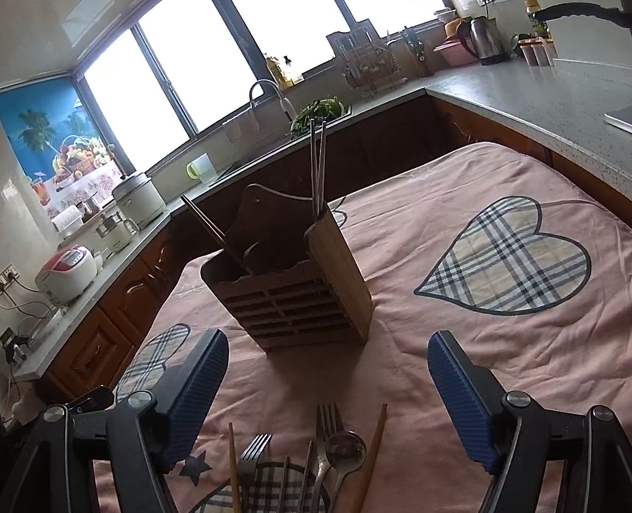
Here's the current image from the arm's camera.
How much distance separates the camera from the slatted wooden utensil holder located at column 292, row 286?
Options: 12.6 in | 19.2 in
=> 12.6 in
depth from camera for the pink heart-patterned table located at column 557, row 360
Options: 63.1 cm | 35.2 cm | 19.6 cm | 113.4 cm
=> 19.6 cm
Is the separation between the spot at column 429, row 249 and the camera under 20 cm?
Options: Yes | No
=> No
